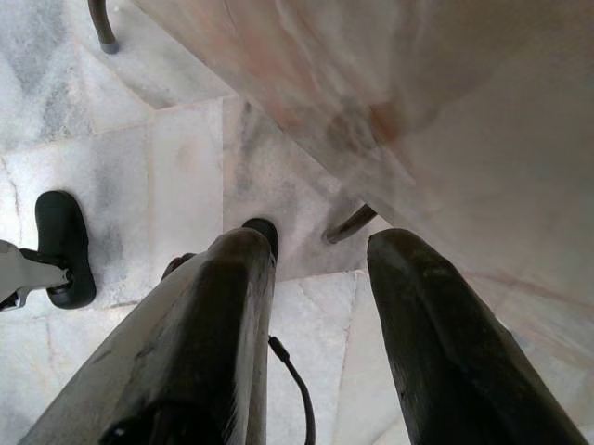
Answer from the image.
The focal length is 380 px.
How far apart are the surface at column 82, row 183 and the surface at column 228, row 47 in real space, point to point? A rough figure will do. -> 495 mm or so.
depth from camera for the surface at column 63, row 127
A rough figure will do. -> Around 608 mm.
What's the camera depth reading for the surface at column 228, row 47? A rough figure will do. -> 238 mm.
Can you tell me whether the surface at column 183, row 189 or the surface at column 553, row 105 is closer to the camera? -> Pretty sure it's the surface at column 553, row 105.
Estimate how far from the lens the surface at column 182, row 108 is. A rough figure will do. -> Estimated at 609 mm.
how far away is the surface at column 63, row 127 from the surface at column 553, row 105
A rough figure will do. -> Estimated: 694 mm.
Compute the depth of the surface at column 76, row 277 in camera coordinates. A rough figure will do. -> I'd estimate 598 mm.
